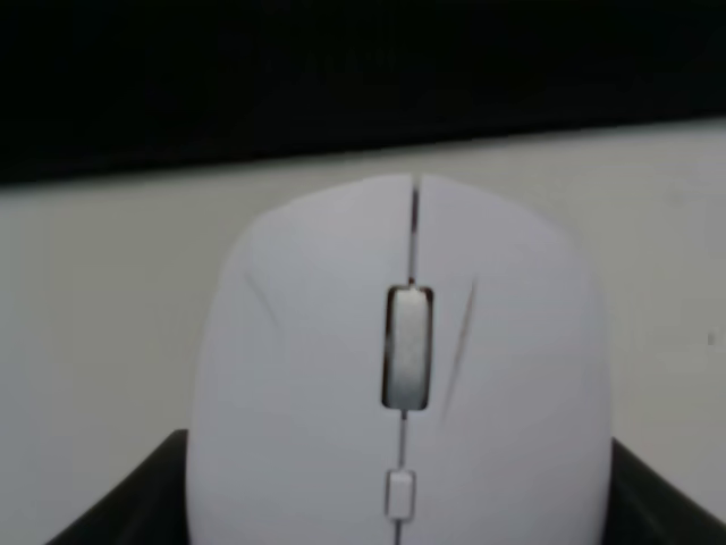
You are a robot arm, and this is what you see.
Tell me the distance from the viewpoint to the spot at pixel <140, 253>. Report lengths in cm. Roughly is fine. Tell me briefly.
Looks like 20 centimeters.

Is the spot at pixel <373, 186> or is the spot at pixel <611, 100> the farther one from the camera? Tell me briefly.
The spot at pixel <611, 100> lies farther out.

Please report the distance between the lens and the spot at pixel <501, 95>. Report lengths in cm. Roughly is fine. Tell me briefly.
I'd say 20 centimeters.

